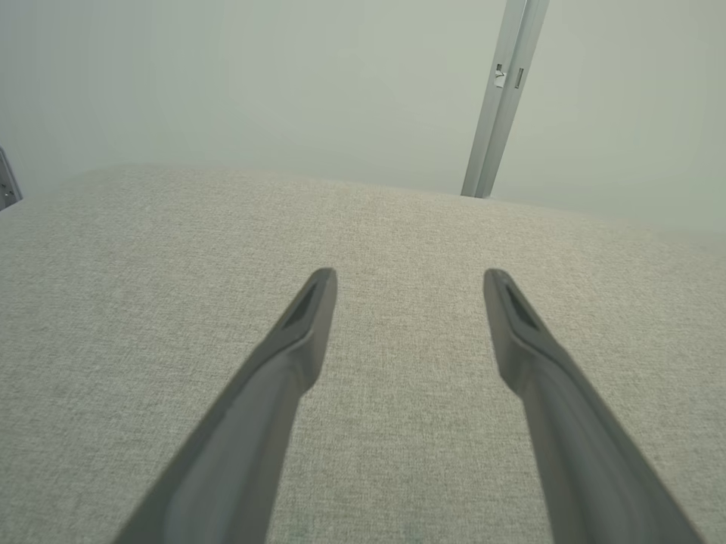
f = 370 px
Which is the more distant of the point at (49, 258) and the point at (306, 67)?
The point at (306, 67).

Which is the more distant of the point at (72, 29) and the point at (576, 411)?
The point at (72, 29).

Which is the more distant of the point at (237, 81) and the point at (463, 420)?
The point at (237, 81).

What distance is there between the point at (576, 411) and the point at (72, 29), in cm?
Approximately 83.0 cm.

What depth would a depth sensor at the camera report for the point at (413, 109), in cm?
Approximately 65.8 cm.

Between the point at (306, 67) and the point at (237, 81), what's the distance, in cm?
Approximately 12.0 cm.

